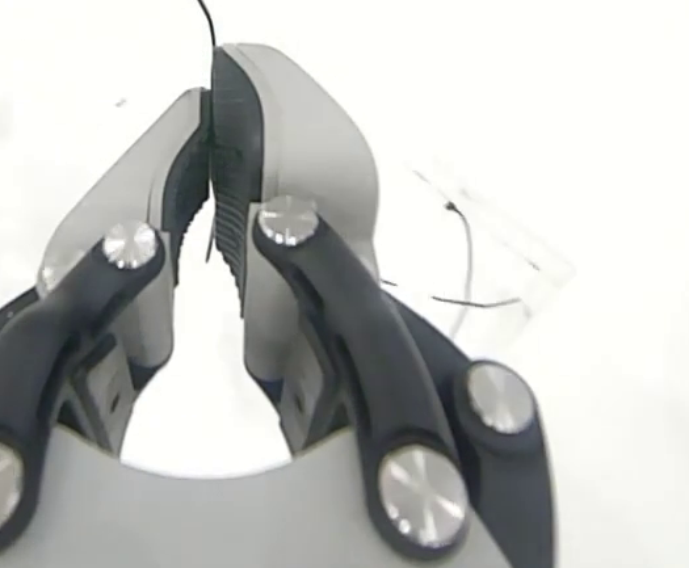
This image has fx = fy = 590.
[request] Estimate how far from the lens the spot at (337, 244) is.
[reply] Roughly 9.1 centimeters.
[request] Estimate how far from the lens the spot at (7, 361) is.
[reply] Roughly 6.8 centimeters.
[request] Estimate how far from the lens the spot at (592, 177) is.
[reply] Roughly 35.5 centimeters.
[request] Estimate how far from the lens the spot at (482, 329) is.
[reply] Roughly 35.9 centimeters.
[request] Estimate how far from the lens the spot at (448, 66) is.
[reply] Roughly 35.7 centimeters.
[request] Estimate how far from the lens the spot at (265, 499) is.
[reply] Roughly 6.7 centimeters.
